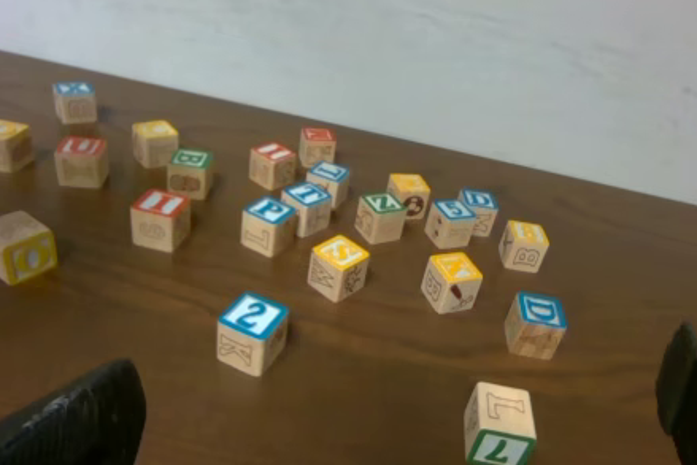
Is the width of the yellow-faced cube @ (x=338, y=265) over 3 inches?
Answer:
No.
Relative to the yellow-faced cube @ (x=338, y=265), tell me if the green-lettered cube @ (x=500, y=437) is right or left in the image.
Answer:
Right.
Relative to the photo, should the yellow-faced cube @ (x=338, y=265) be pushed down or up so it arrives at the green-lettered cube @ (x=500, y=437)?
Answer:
Down.
